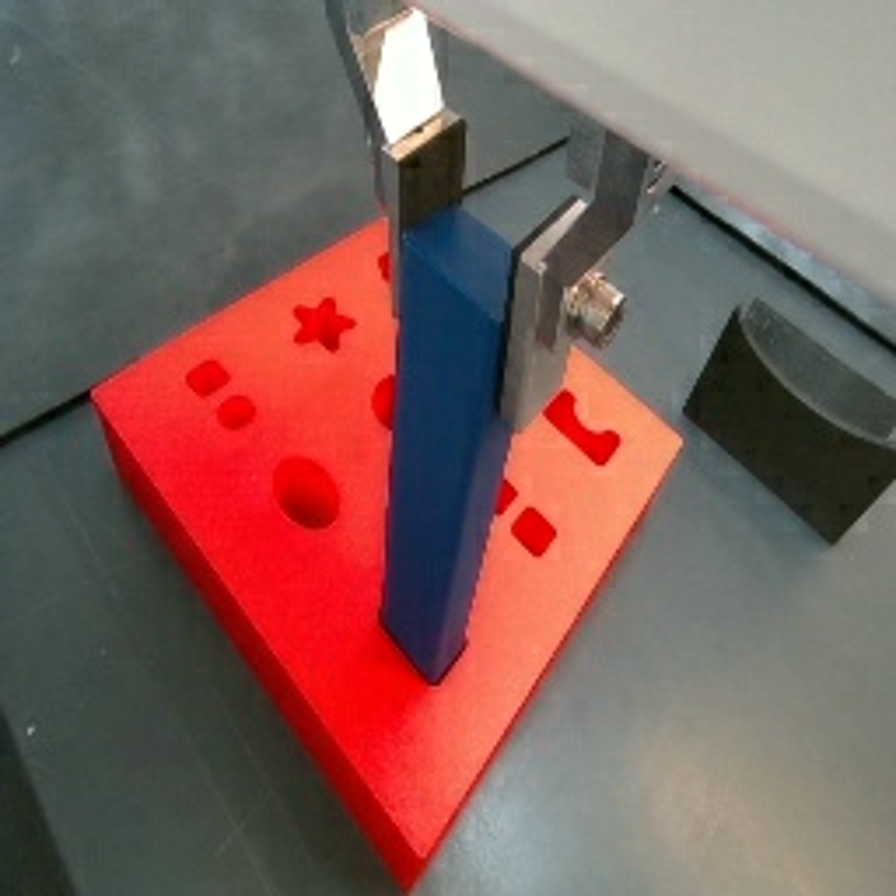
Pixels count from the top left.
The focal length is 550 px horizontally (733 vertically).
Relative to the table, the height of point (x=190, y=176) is 0.06 m.
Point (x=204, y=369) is 0.05 m above the table.
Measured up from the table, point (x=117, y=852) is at 0.00 m.
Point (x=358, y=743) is 0.05 m above the table.
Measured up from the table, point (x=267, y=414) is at 0.05 m.
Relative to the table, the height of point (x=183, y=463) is 0.05 m.
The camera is 0.26 m above the table.
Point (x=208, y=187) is 0.05 m above the table.
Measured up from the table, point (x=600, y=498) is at 0.05 m.
